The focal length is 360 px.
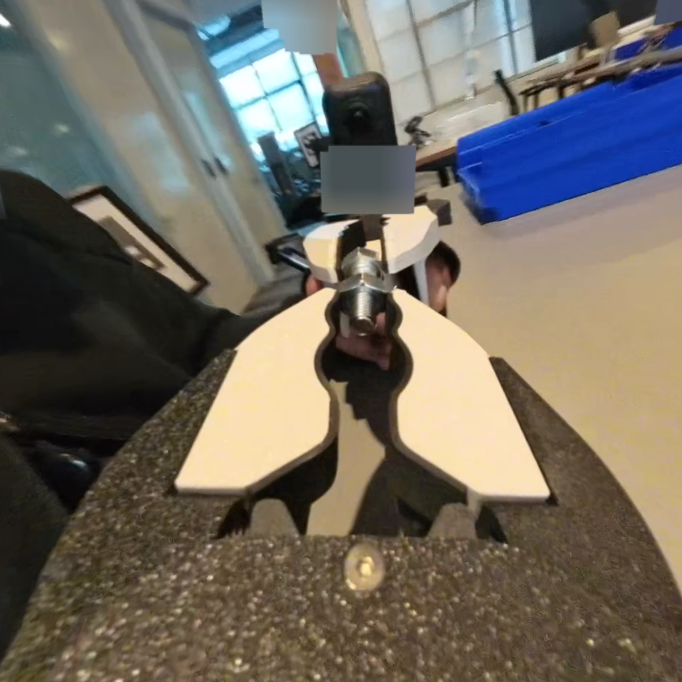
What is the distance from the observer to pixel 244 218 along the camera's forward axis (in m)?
3.509

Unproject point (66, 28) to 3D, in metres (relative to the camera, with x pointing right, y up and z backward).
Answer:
(-1.615, 1.851, -2.091)

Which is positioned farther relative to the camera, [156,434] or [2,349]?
[2,349]

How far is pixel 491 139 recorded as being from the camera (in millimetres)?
592

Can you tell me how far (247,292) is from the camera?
330.0 centimetres

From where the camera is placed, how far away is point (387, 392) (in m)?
0.275

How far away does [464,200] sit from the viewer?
0.629 meters

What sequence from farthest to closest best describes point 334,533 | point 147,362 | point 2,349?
1. point 147,362
2. point 2,349
3. point 334,533

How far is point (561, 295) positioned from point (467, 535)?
293 mm

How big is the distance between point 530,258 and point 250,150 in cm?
440.2

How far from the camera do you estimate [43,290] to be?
262 mm

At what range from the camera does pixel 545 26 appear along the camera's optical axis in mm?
4102

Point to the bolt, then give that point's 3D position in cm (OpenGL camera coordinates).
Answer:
[363, 311], at (0.8, 1.1, -12.5)

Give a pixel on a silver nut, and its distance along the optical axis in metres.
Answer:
(367, 281), 0.129 metres

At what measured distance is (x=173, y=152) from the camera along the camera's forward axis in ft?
9.092

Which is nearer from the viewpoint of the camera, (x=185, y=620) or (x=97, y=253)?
(x=185, y=620)

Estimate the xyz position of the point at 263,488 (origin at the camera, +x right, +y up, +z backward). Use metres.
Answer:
(-0.013, -0.026, -0.066)

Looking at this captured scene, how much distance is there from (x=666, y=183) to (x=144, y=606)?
0.565 metres

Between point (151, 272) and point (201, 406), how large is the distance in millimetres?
387
